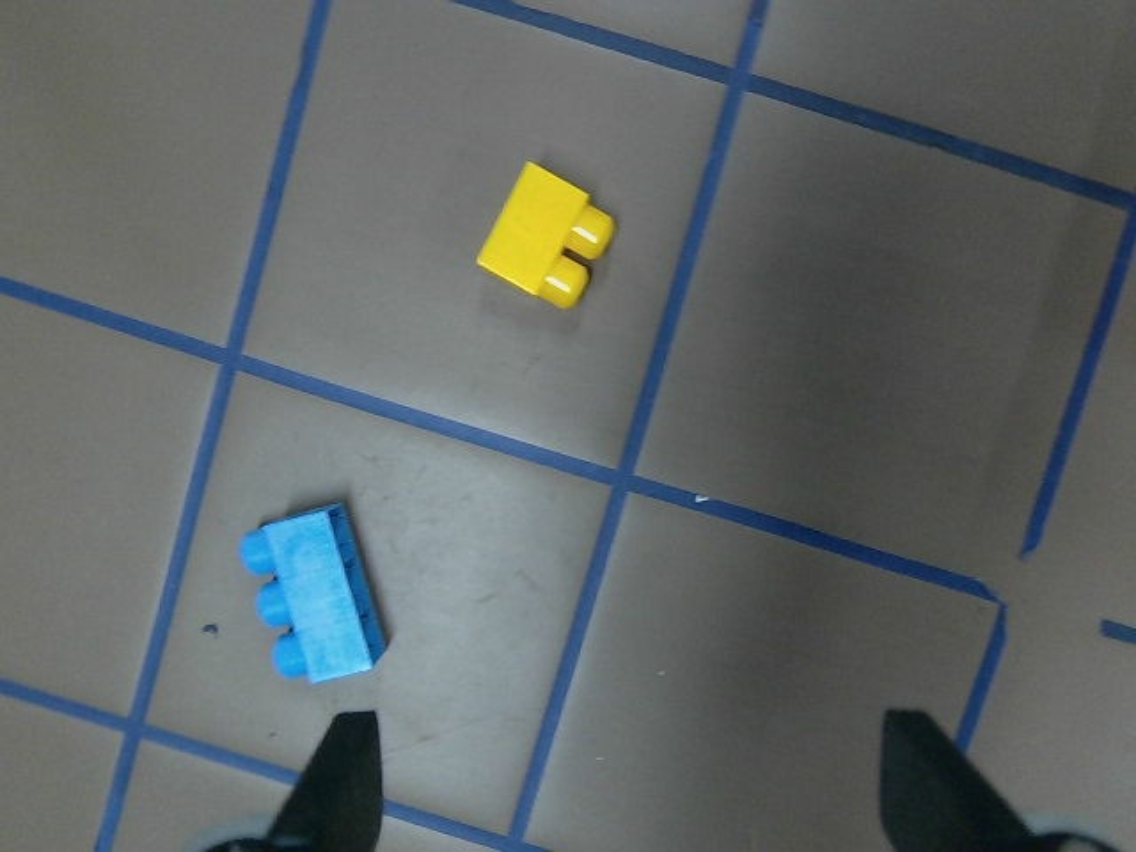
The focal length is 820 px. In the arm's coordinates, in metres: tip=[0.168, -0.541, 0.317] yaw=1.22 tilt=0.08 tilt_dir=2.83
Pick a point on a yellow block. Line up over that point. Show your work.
Yellow block: at (545, 217)
Where the gripper would land: (600, 506)
Gap right in the picture: about -0.027 m
Gap up in the picture: about 0.162 m
Picture right, in the arm's axes = (cos(yaw), sin(yaw)) = (cos(1.22), sin(1.22)) = (0.344, 0.939)
Picture up, in the arm's axes = (-sin(yaw), cos(yaw)) = (-0.939, 0.344)
Move = gap right * picture right + gap up * picture up = -0.027 * (0.344, 0.939) + 0.162 * (-0.939, 0.344) = (-0.161, 0.030) m
Target = tip + move = (0.168, -0.541) + (-0.161, 0.030) = (0.007, -0.511) m
Distance to move = sqrt((-0.161)^2 + 0.030^2) = 0.164 m
Lined up before the move (within 0.02 m)? 0.164 >= 0.02, so no
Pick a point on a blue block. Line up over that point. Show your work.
Blue block: at (316, 595)
Where the gripper would land: (600, 506)
Gap right in the picture: about -0.159 m
Gap up in the picture: about -0.044 m
Picture right, in the arm's axes = (cos(yaw), sin(yaw)) = (cos(1.22), sin(1.22)) = (0.344, 0.939)
Picture up, in the arm's axes = (-sin(yaw), cos(yaw)) = (-0.939, 0.344)
Move = gap right * picture right + gap up * picture up = -0.159 * (0.344, 0.939) + (-0.044) * (-0.939, 0.344) = (-0.013, -0.164) m
Target = tip + move = (0.168, -0.541) + (-0.013, -0.164) = (0.155, -0.705) m
Distance to move = sqrt((-0.013)^2 + (-0.164)^2) = 0.165 m
Lined up before the move (within 0.02 m)? 0.165 >= 0.02, so no
